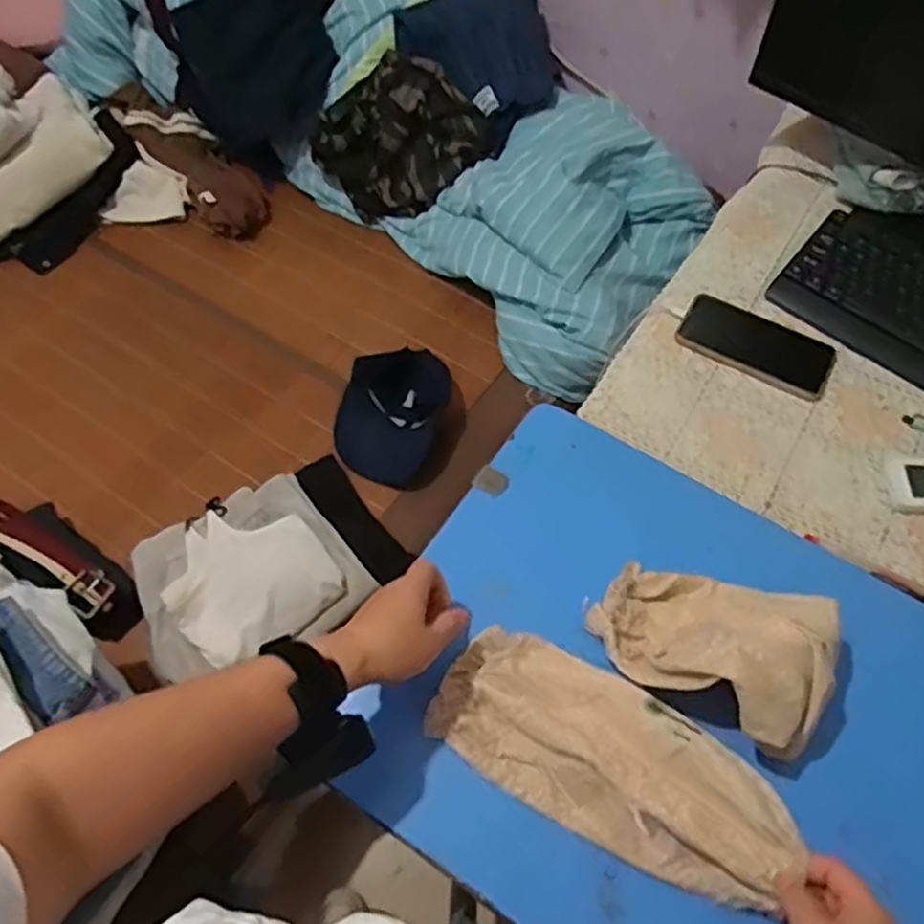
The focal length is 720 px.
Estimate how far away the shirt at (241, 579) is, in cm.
88.8
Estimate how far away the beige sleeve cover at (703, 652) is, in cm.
56.4
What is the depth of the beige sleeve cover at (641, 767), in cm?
54.6
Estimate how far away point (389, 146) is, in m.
1.241
